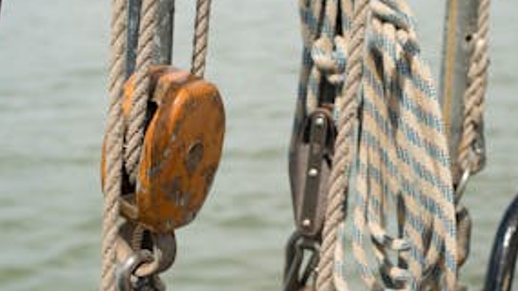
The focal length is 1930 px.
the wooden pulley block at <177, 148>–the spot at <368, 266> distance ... 1.4 feet
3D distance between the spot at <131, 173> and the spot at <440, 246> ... 1.8 feet
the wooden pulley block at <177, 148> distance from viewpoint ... 7.5 feet
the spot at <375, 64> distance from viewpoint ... 8.6 feet
